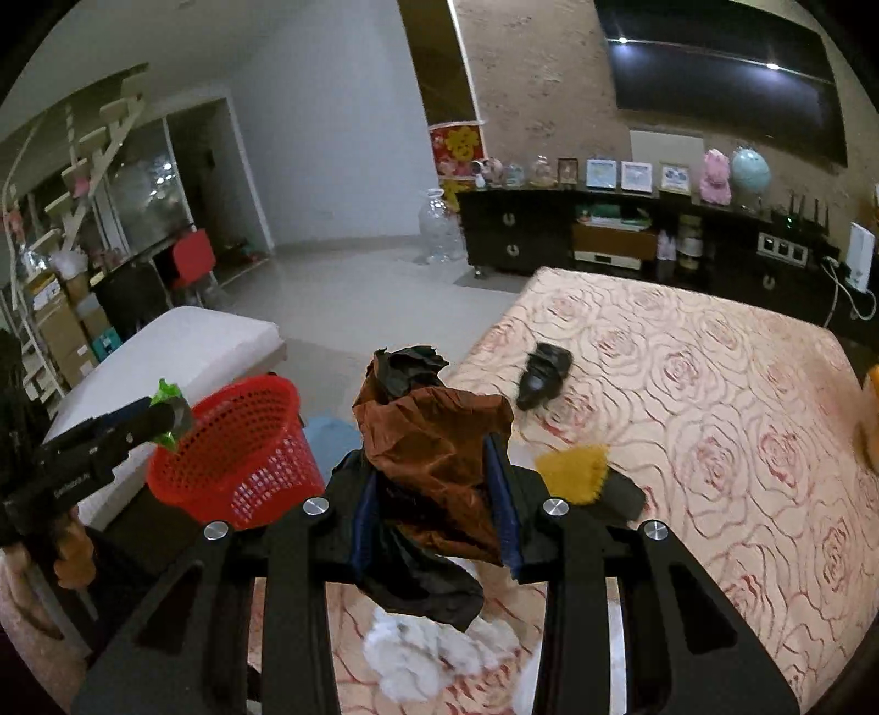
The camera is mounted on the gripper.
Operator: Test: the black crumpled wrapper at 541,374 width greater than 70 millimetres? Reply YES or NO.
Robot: NO
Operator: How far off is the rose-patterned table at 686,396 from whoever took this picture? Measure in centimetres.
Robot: 30.4 centimetres
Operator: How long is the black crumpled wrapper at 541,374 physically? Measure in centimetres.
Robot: 7.0 centimetres
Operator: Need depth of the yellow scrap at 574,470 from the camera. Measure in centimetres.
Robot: 20.9 centimetres
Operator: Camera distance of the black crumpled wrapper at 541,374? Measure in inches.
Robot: 13.1 inches
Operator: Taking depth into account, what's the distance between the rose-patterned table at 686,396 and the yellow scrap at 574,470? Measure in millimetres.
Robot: 213 millimetres
